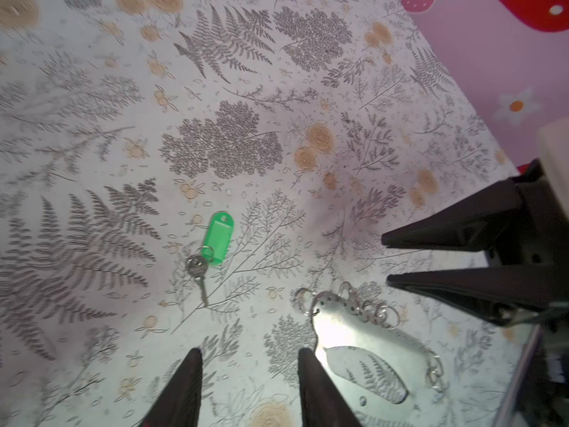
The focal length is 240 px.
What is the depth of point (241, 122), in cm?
26.8
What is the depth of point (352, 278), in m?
0.263
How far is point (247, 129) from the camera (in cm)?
26.8
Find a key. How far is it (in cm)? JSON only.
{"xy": [196, 263], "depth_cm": 21.0}
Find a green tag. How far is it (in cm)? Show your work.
Pixel: (220, 232)
Opposite edges: (210, 263), (226, 212)
Apparent size = sqrt((226 - 210)**2 + (263 - 212)**2) = 53 px
True size ~ 4.8 cm
Distance from the camera = focal length * true size / apparent size = 240 * 4.8 / 53 = 21.7 cm
